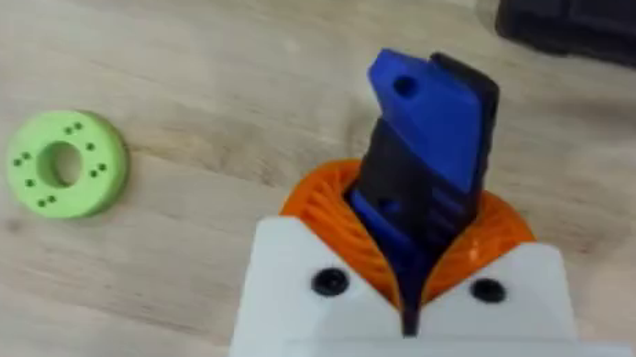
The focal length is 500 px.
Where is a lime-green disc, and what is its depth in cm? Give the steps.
Pixel: (59, 128)
Opposite edges: (7, 164), (127, 164)
Size in pixels = 127 − 7 = 120 px
Real size ≈ 9.4 cm
Distance from the camera = focal length × real size ÷ size in pixels = 500 × 9.4 ÷ 120 = 39.2 cm
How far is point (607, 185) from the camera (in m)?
0.421
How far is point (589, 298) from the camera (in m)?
0.420
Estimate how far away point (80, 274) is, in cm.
42.4
